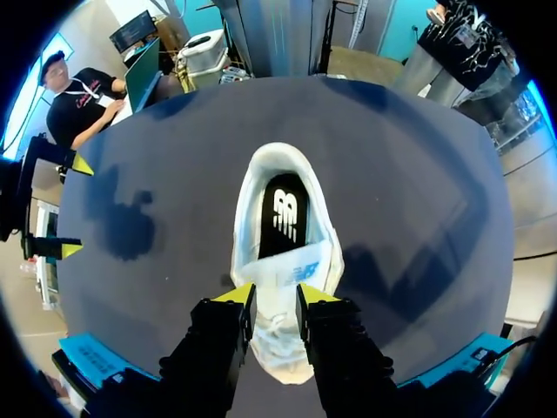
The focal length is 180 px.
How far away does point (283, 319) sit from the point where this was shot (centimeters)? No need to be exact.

13

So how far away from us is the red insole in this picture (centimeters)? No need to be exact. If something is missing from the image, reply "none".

none

